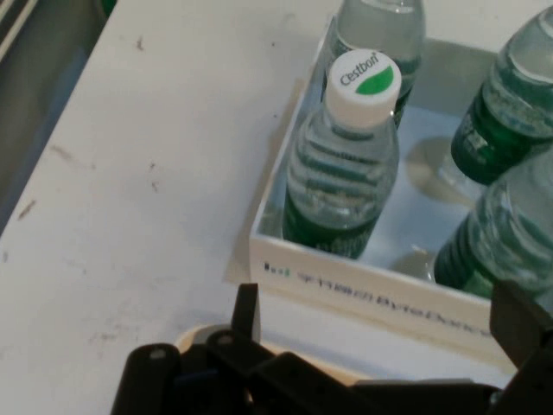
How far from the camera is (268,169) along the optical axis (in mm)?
423

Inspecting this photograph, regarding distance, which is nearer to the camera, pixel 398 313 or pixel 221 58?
pixel 398 313

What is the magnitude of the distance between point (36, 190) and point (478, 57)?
349mm

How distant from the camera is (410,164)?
42.7cm

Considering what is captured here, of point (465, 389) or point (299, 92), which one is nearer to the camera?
point (465, 389)

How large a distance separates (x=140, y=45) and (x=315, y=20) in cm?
16.6

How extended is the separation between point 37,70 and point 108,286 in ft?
1.788

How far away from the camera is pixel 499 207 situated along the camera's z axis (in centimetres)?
26.5

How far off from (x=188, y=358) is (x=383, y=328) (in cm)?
26.2

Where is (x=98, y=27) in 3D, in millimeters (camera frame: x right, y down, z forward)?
(-318, -322, 944)

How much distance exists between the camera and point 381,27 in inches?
11.62

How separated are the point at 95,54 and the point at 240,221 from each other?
0.216 metres

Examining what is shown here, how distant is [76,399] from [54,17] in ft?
2.158

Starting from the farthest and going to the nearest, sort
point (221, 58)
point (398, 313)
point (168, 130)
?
point (221, 58), point (168, 130), point (398, 313)

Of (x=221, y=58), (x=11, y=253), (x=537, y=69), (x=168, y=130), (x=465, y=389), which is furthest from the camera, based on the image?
(x=221, y=58)

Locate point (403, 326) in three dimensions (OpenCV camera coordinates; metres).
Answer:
(0.086, 0.082, 0.359)

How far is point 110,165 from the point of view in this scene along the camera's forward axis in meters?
0.423

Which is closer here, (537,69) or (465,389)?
(465,389)

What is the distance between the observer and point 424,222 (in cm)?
40.2

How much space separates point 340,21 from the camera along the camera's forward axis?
30.8 centimetres

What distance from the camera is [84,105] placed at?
0.451m

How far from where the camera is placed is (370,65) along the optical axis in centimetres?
23.4

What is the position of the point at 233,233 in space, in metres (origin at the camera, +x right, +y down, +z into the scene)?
(-0.033, 0.020, 0.397)
